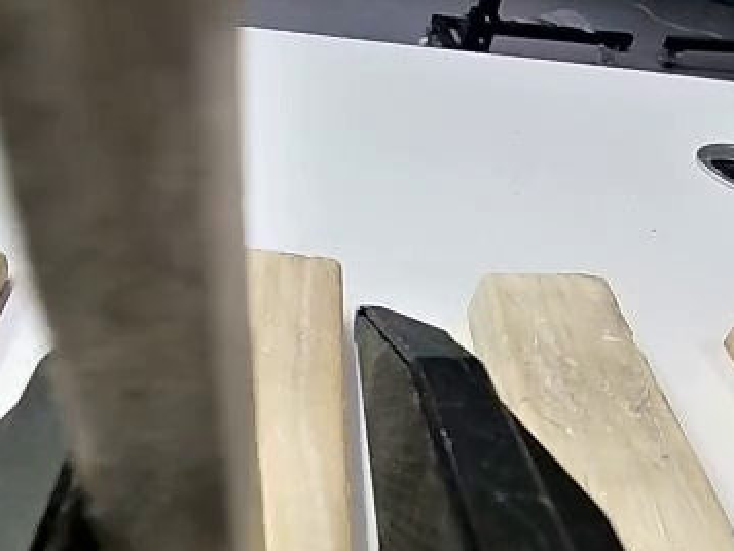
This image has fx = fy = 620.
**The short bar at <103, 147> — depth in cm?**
3.8

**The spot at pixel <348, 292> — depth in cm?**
20.6

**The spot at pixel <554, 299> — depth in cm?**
18.5

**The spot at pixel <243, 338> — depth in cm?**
5.0

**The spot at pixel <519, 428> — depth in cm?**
7.0

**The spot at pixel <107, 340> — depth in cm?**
4.3

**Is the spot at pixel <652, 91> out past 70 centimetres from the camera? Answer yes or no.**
No.

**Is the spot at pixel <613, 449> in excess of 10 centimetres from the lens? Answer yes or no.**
Yes.

